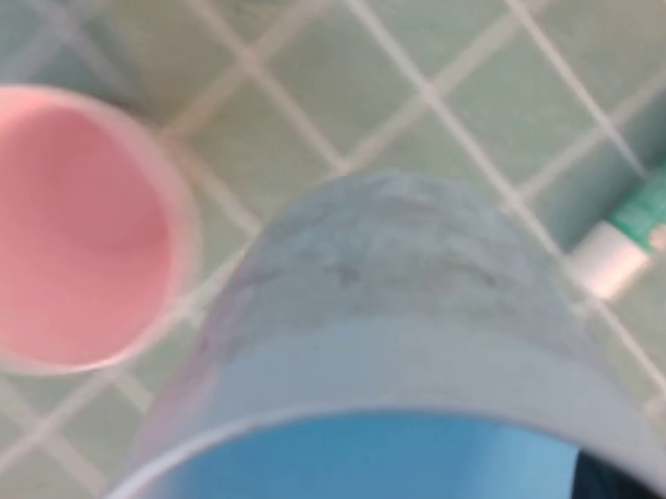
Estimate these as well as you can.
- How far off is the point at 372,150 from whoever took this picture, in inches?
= 12.3
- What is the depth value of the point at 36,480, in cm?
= 34.0
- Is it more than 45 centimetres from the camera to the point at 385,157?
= no
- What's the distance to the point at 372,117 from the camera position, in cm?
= 30.8
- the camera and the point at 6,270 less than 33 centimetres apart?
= yes
